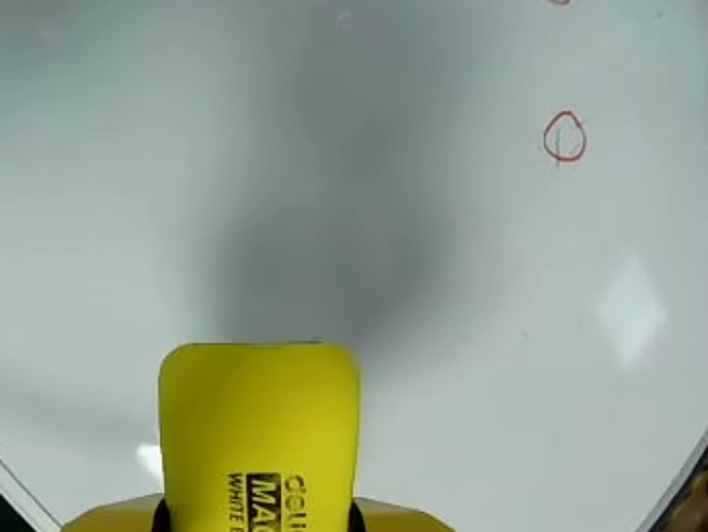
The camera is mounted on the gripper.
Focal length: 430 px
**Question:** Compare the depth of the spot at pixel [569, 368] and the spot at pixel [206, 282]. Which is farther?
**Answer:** spot at pixel [569, 368]

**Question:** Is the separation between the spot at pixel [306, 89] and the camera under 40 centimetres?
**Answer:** yes

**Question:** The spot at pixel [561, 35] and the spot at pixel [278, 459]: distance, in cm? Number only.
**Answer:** 27.6

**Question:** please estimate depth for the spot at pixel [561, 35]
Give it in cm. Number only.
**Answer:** 22.2

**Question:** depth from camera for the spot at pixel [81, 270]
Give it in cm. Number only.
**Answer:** 16.4

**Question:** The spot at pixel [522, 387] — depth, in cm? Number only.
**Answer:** 20.5

